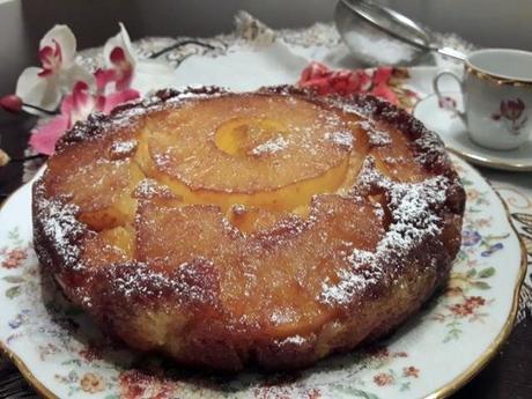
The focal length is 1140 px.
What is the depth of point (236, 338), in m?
0.537
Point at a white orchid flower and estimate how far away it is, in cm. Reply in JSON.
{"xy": [52, 71], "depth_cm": 81.3}
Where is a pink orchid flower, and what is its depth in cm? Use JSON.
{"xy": [76, 112], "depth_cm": 77.5}
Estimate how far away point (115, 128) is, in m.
0.635
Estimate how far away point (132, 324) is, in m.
0.546
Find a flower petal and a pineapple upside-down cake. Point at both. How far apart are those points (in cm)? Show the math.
Flower petal: at (38, 90), depth ≈ 81.4 cm
Pineapple upside-down cake: at (248, 222), depth ≈ 57.1 cm
Gap across the image ≈ 17.8 cm
Depth gap = 81.4 - 57.1 = 24.3 cm
Distance = √(gap across the image² + depth gap²) = √(17.8² + 24.3²) = 30.1 cm
